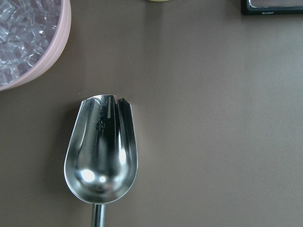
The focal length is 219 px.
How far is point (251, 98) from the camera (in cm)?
32.7
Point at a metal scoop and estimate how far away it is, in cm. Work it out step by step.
Location: (102, 151)
Edges: (92, 203), (116, 98)
Size in the image = sqrt((116 - 92)**2 + (203 - 98)**2) = 108 px
True size ~ 14.7 cm
Depth = focal length * true size / size in the image = 219 * 14.7 / 108 = 29.8 cm
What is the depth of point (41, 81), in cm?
32.9
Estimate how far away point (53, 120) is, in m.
0.332
